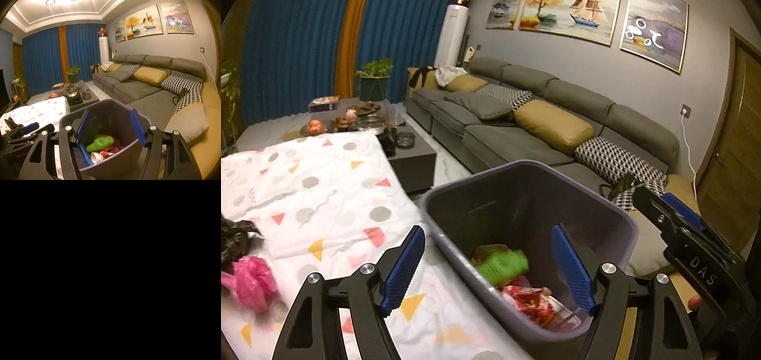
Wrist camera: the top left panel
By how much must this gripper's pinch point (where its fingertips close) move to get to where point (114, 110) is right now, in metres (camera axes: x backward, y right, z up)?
(-0.197, 0.015, -0.039)

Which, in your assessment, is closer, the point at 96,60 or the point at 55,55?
the point at 55,55

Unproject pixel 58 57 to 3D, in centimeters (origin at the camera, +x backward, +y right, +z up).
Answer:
(-246.8, -181.6, 114.8)

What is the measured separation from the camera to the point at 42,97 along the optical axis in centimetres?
212.2

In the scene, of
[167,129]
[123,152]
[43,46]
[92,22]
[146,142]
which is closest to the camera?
[146,142]

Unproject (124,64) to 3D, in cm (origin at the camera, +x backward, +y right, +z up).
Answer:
(-229.8, 40.1, 72.4)

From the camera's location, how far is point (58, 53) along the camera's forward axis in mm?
2417

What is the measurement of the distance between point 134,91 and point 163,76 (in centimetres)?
55.5

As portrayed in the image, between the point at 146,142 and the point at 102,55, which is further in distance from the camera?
the point at 102,55

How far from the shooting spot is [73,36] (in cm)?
245.9

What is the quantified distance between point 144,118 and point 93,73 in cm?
252.2

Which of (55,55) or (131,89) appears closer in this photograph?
(131,89)

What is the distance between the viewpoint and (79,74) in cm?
303.2

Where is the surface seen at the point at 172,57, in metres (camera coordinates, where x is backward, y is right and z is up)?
(-1.186, 1.166, 0.623)

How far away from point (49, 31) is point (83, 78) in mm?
2385

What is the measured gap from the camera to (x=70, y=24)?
217.6 cm

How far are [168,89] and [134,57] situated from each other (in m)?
1.24

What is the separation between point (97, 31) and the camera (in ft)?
9.14

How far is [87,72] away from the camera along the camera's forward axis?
3147 mm

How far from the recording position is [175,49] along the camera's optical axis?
3.522ft

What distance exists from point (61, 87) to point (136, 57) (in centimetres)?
178.7

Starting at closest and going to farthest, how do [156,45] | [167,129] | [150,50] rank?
[167,129] < [156,45] < [150,50]

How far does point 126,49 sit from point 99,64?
1.02m

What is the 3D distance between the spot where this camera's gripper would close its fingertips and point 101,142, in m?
0.24

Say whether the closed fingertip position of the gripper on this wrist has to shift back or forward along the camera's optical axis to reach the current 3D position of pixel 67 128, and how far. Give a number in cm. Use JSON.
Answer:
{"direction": "back", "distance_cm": 5.7}

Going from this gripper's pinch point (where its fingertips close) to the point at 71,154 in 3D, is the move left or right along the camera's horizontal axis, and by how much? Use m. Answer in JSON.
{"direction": "left", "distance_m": 0.030}

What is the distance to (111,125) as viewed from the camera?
0.35m
